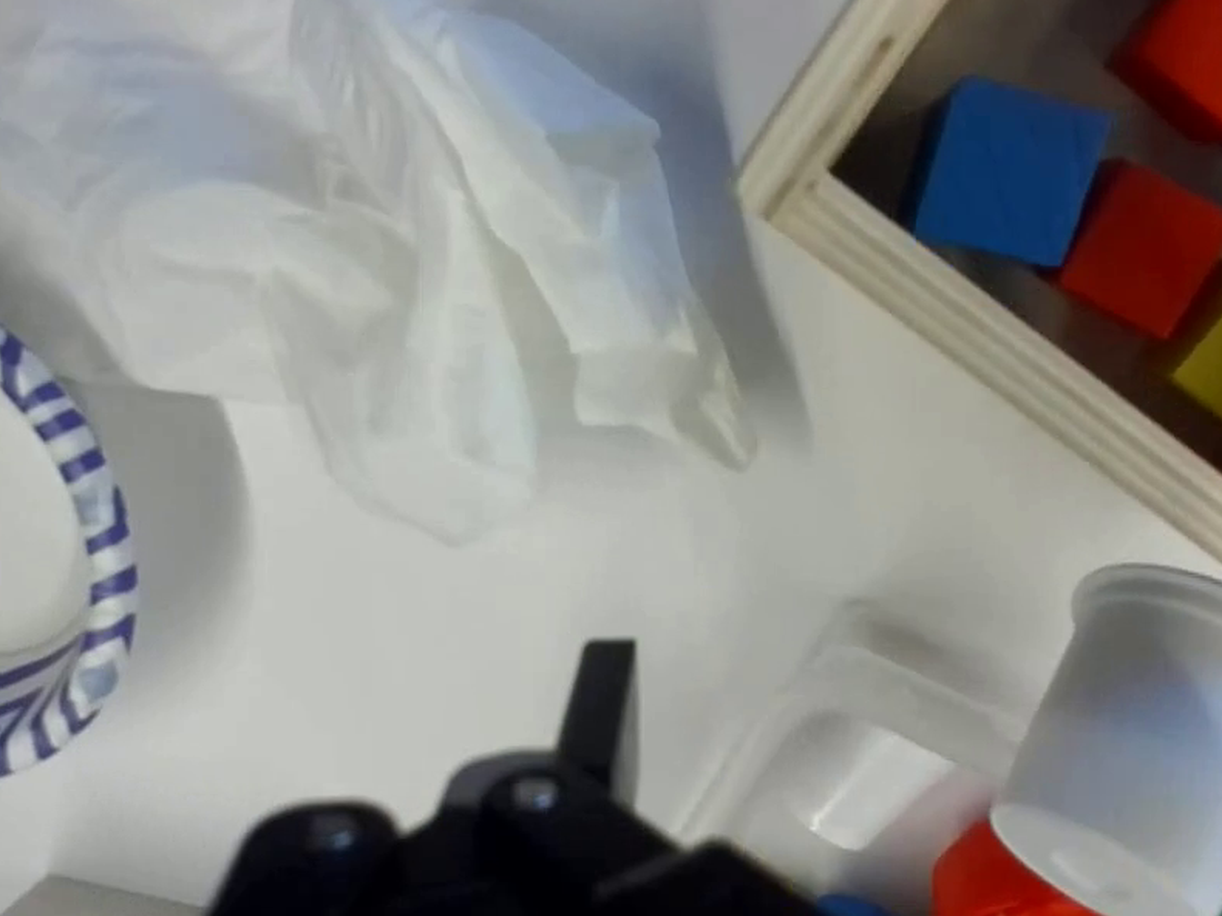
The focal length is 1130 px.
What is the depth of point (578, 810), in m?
0.112
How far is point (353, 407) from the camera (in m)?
0.279
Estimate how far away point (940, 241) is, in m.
0.270
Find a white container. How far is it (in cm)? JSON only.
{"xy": [1126, 813], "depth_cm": 18.4}
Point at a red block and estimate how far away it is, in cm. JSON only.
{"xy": [1154, 237], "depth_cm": 27.4}
